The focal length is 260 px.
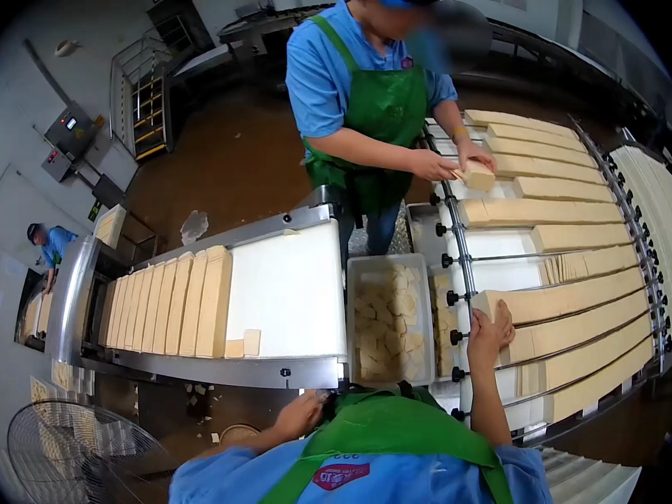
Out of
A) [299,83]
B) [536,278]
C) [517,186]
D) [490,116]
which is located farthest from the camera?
[490,116]

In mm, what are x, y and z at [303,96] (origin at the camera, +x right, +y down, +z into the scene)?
(-70, -367, 522)

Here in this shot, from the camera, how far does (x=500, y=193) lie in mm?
699

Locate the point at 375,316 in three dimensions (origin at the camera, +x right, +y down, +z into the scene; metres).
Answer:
(0.207, 0.332, 1.295)

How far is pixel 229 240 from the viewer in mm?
880

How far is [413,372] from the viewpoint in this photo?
1.155m

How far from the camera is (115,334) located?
2.797ft

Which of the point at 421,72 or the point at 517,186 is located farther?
the point at 517,186

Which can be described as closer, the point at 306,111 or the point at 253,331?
the point at 306,111

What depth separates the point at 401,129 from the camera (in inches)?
25.69

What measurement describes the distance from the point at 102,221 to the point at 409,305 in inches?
106.26

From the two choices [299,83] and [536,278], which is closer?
[299,83]

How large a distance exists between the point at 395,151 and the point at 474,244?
1.039 ft

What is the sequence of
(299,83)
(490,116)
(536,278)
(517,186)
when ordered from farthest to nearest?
(490,116) > (517,186) > (536,278) > (299,83)

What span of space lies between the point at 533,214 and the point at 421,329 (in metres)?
0.830

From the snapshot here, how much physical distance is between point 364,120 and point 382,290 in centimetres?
91.6

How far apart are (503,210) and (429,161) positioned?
26.8 centimetres

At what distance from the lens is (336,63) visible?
478mm

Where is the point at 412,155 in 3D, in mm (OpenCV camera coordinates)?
(196, -246, 603)

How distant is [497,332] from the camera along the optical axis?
434mm

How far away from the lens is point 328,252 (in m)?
0.760

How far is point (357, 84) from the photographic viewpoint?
512 mm

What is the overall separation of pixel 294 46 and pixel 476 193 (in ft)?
2.094
